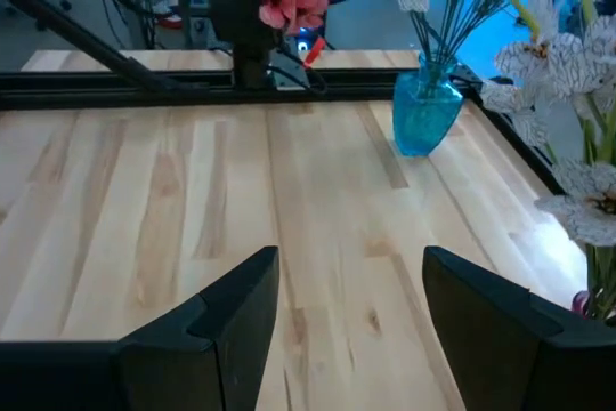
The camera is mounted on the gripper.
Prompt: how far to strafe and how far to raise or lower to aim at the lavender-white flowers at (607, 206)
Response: Right by 76 mm; up by 15 mm

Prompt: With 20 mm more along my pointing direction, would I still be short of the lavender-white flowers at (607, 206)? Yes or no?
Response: No

